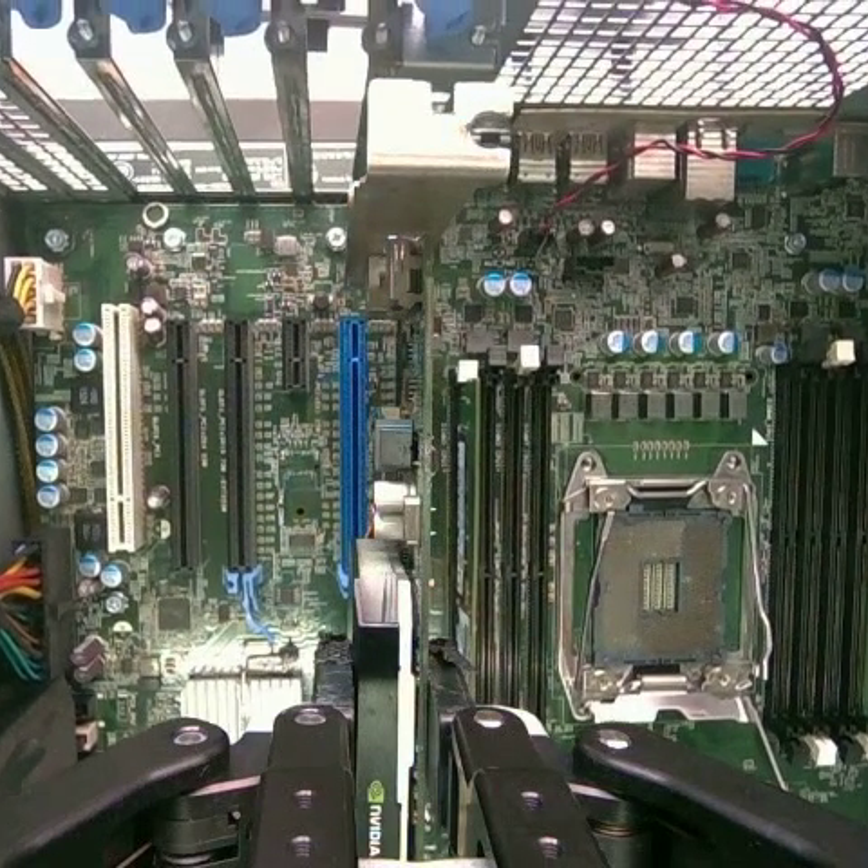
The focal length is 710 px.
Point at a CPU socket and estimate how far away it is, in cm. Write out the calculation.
Pixel: (662, 622)
Edges: (664, 476), (664, 709)
Size in pixels = 709 - 476 = 233 px
True size ≈ 8.7 cm
Distance from the camera = focal length × true size / size in pixels = 710 × 8.7 / 233 = 26.5 cm
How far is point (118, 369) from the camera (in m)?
0.247
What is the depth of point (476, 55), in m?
0.149
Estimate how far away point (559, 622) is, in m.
0.267
